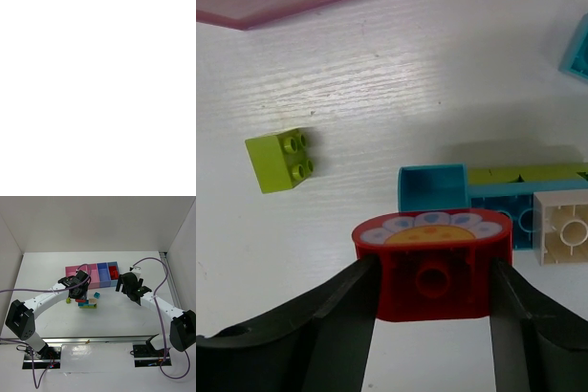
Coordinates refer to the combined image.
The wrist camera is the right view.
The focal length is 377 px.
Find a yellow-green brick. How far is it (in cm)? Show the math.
Position in the image: (282, 160)
Edge pixels: (253, 168), (307, 154)
Apparent span = √((307 − 253)² + (168 − 154)²) = 56 px
True span ≈ 3.3 cm
Distance = focal length × true span / apparent span = 377 × 3.3 / 56 = 22.2 cm
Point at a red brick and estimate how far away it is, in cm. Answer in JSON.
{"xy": [431, 267], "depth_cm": 13.5}
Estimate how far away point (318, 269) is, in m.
0.269
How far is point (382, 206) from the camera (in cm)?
25.2
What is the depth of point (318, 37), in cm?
21.6
